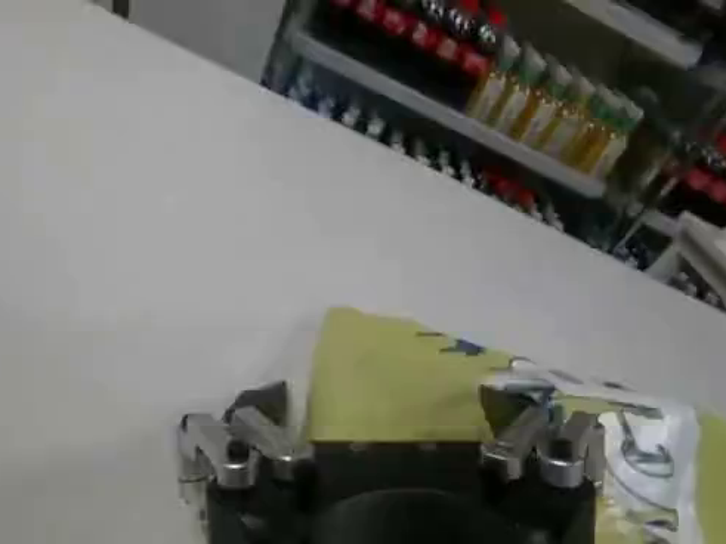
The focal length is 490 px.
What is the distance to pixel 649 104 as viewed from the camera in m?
1.273

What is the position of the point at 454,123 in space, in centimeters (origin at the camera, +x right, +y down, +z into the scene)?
(23.0, -37.3, 123.4)

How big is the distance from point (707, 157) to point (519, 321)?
1.228m

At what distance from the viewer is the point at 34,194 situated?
10.39 inches

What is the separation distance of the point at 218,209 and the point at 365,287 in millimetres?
114

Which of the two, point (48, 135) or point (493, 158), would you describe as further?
point (493, 158)

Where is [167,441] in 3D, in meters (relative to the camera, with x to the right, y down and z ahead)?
(-0.077, 0.067, 0.189)

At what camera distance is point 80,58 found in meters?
0.419

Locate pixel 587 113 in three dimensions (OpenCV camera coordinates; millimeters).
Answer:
(568, -402, 1243)

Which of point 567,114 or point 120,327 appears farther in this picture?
point 567,114

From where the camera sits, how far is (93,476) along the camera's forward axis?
167mm

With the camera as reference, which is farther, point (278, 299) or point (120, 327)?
point (278, 299)

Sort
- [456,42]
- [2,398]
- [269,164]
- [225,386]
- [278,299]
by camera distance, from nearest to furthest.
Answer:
[2,398], [225,386], [278,299], [269,164], [456,42]

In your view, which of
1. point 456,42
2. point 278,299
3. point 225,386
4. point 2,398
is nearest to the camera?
point 2,398

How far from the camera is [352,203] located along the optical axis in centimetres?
42.7

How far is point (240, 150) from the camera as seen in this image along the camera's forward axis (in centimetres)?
41.4

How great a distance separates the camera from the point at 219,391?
218 mm

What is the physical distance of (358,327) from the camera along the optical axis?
0.938ft

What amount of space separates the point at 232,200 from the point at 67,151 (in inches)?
4.22

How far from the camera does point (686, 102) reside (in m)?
1.159

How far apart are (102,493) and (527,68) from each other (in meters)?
1.280

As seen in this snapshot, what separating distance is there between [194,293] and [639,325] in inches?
17.29

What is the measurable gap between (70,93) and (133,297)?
8.79 inches
